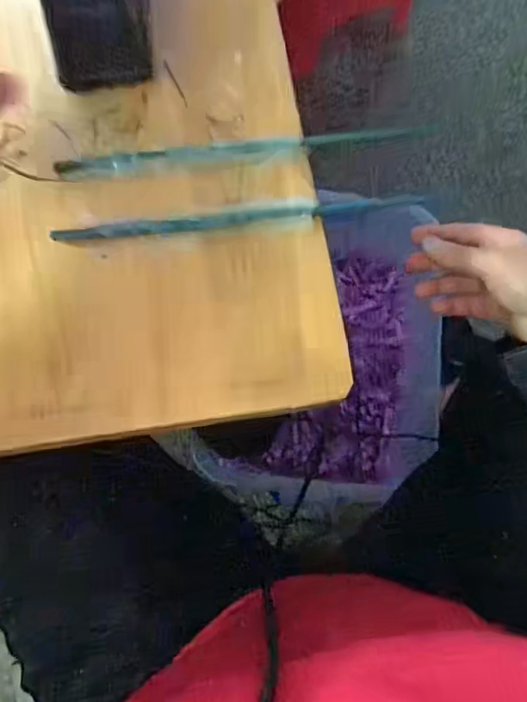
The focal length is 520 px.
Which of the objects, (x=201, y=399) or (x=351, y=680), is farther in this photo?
(x=201, y=399)

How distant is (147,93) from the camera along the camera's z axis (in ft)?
1.117

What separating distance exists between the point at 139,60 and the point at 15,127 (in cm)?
9.1

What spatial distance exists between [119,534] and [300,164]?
0.343 metres

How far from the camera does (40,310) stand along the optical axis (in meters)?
0.293

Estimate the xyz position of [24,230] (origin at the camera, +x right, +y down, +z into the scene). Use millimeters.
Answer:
(-142, -72, 308)

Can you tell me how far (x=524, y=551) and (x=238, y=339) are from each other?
0.961ft

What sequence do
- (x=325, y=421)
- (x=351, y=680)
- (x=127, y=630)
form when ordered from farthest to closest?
1. (x=325, y=421)
2. (x=127, y=630)
3. (x=351, y=680)

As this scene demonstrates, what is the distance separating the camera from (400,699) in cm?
21.7

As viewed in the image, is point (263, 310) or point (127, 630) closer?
point (263, 310)

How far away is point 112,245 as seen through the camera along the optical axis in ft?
1.000

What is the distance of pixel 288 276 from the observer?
304 millimetres

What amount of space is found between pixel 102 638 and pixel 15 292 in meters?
0.302

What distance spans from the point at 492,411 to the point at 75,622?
383 mm

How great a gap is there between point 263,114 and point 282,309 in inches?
5.21

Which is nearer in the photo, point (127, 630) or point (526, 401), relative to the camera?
point (526, 401)

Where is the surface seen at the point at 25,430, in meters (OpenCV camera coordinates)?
(-0.126, 0.042, 0.276)

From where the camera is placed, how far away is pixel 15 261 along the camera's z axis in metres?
0.303

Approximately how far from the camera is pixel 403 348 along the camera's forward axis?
85.8 cm

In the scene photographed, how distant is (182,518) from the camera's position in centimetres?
49.1

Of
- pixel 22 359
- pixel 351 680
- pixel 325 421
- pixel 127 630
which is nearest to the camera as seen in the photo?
pixel 351 680

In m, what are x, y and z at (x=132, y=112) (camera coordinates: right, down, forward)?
(-0.085, -0.154, 0.335)

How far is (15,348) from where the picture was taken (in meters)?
0.286
